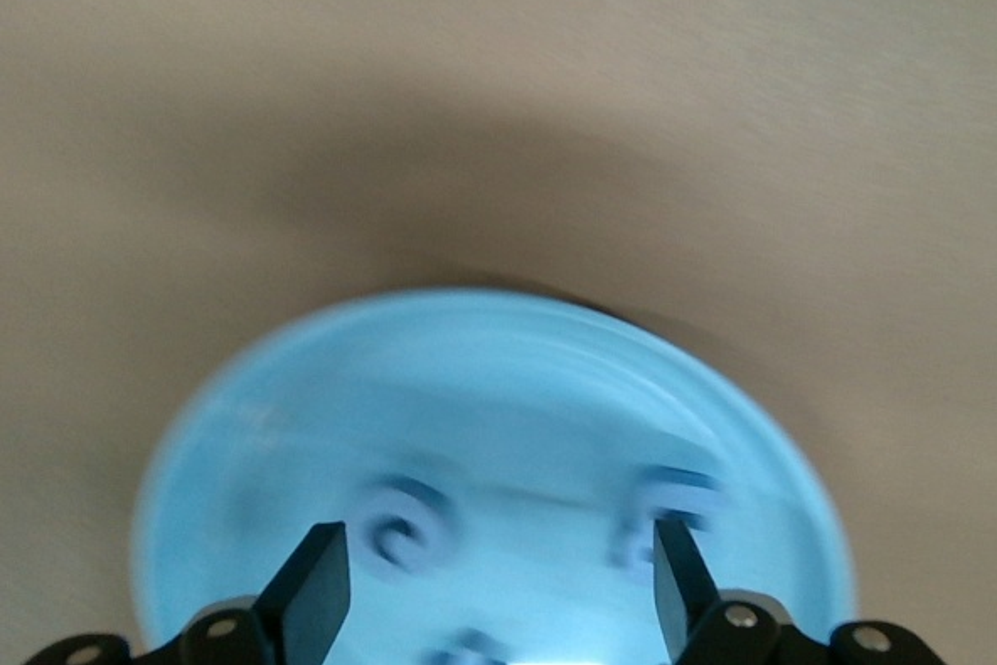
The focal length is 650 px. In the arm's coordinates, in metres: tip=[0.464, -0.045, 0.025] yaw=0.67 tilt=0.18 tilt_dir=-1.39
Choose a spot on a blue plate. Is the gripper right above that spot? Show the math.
Blue plate: pixel (499, 440)
Going straight down, the gripper lands at: (513, 485)
Error right in the image ≈ -0.004 m
Error up in the image ≈ 0.015 m
Image right, in the arm's axes = (cos(yaw), sin(yaw)) = (cos(0.67), sin(0.67)) = (0.784, 0.621)
Image up, in the arm's axes = (-sin(yaw), cos(yaw)) = (-0.621, 0.784)
Move = error right * image right + error up * image up = -0.004 * (0.784, 0.621) + 0.015 * (-0.621, 0.784) = (-0.012, 0.009) m
Target = tip + move = (0.464, -0.045) + (-0.012, 0.009) = (0.452, -0.036) m
Length of the move = sqrt((-0.012)^2 + 0.009^2) = 0.015 m
Lined up (within 0.02 m)? 0.015 < 0.02, so yes
